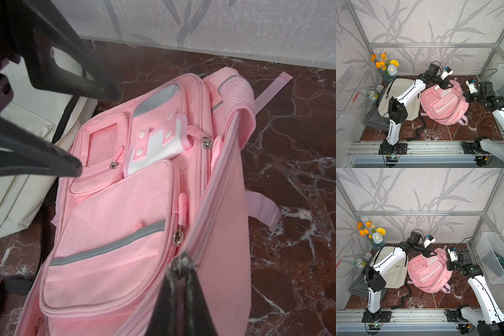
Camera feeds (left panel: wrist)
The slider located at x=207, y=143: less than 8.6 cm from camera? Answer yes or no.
no
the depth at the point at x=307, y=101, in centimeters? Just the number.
39.5
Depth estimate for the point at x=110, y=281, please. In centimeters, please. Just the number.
17.1
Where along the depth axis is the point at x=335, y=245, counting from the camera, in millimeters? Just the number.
298
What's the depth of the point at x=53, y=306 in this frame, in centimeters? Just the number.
18.7
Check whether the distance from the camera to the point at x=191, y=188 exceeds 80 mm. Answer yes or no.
yes
